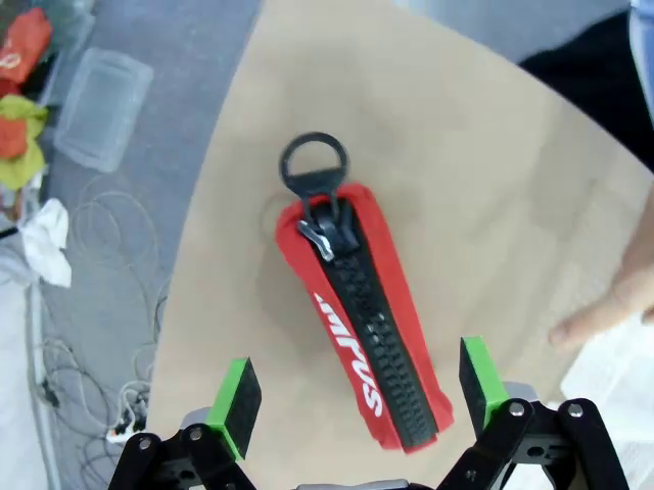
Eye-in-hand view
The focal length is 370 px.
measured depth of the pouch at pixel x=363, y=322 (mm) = 202
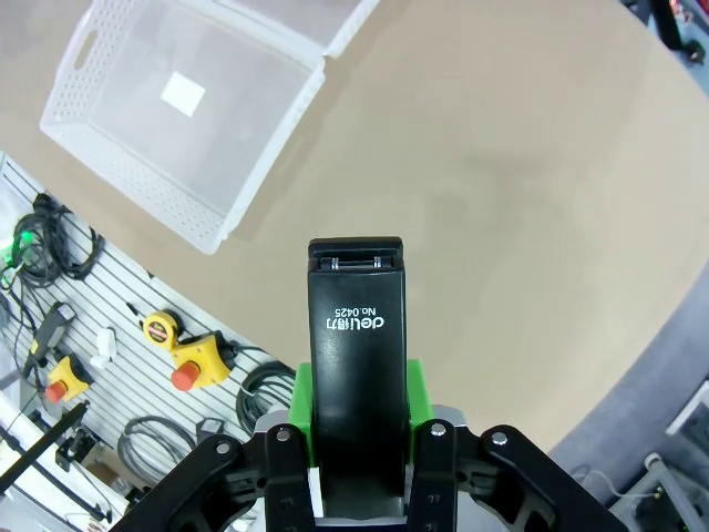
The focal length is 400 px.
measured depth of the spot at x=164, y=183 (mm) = 418
